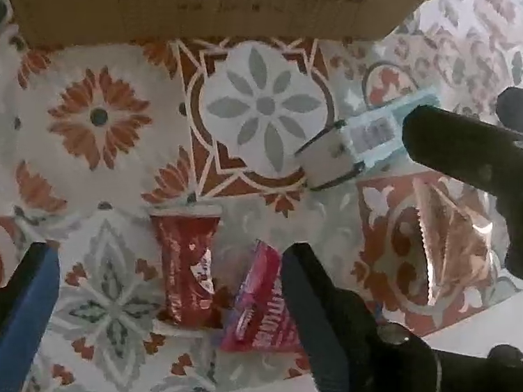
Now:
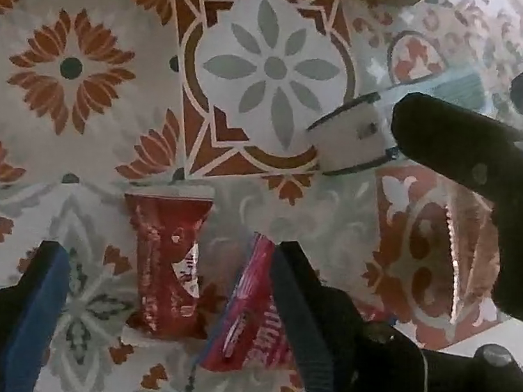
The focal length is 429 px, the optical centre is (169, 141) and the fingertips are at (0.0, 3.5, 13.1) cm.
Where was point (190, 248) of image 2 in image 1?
[204, 254]
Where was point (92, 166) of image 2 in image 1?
[122, 194]
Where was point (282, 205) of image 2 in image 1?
[277, 217]
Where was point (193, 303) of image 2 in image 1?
[210, 298]
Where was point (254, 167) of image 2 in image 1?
[253, 188]
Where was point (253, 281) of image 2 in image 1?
[257, 279]
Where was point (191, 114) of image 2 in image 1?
[198, 148]
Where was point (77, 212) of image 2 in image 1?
[112, 232]
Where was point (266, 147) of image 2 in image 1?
[261, 171]
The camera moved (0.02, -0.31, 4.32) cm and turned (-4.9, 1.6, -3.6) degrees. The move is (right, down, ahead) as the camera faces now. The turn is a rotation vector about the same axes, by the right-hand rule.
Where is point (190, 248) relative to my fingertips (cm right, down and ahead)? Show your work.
Match in image 1: (204, 254)
Lens distortion: small
Without the rotation = (204, 254) rotated by (4.9, -1.6, 3.6) degrees = (186, 217)
Parallax in y = 217 − 248 = -31 px
Pixels from centre = 217 − 141 = 76 px
Depth = (focal length × move down − pixels from centre × move ahead) ÷ parallax = (429 × (-0.31) − 76 × 4.32) ÷ (-31) = (-132.99 − 328.32) ÷ (-31) = -461.31 ÷ (-31) = 14.9 cm
Right of the camera = (x − centre x) × depth ÷ focal length = (190 − 169) × 14.9 ÷ 429 = 0.7 cm
Down from the camera = (y − centre y) × depth ÷ focal length = (248 − 141) × 14.9 ÷ 429 = 3.7 cm
Offset = (right, down, depth) − fingertips = (0.7, 3.7, 14.9) − (0.0, 3.5, 13.1) = (0.7, 0.2, 1.8) cm
Is that point where the fingertips would close? no
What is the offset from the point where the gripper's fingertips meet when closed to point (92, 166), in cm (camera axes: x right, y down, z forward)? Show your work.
Match in image 1: (122, 194)
Lens distortion: small
Without the rotation = (122, 194) rotated by (4.9, -1.6, 3.6) degrees = (108, 154)
Parallax in x = 108 − 92 = 16 px
Pixels from centre = 108 − 169 = -61 px
Depth = (focal length × move right − pixels from centre × move ahead) ÷ parallax = (429 × 0.02 − (-61) × 4.32) ÷ 16 = (8.58 − (-263.52)) ÷ 16 = 272.1 ÷ 16 = 17.0 cm
Right of the camera = (x − centre x) × depth ÷ focal length = (92 − 169) × 17.0 ÷ 429 = -3.1 cm
Down from the camera = (y − centre y) × depth ÷ focal length = (166 − 141) × 17.0 ÷ 429 = 1.0 cm
Offset = (right, down, depth) − fingertips = (-3.1, 1.0, 17.0) − (0.0, 3.5, 13.1) = (-3.1, -2.5, 3.9) cm
Is that point where the fingertips would close? no
